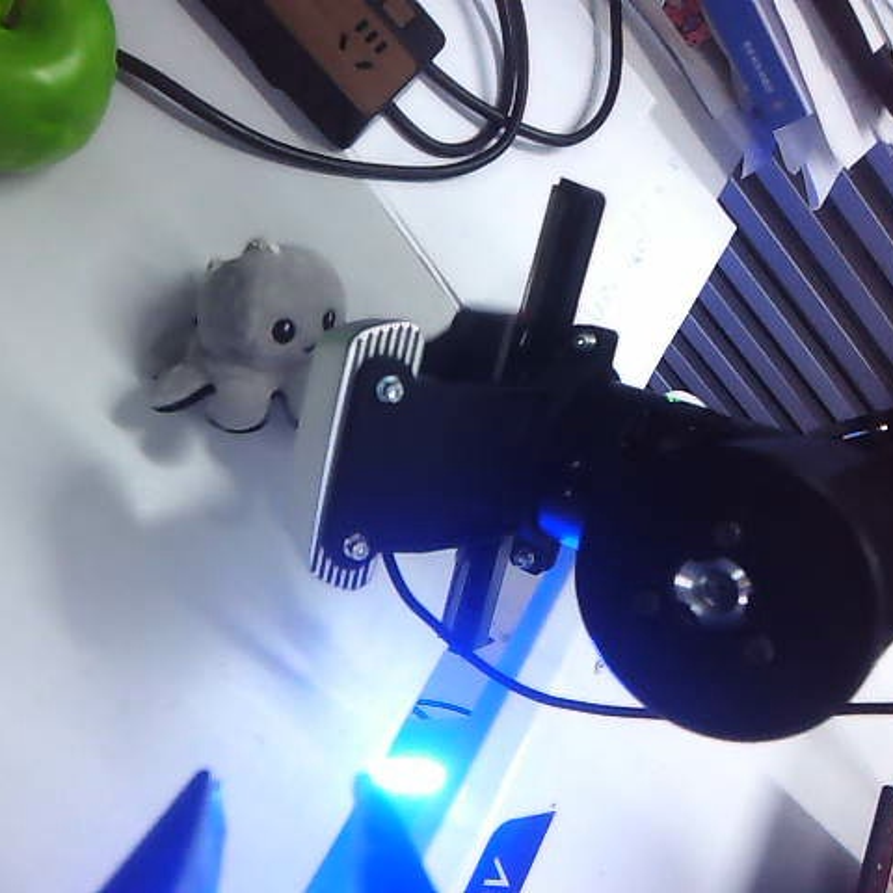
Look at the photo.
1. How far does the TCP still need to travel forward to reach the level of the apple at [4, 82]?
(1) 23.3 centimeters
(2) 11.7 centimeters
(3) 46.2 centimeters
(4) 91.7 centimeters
1
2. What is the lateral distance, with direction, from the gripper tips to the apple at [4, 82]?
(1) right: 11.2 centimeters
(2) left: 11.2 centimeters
2
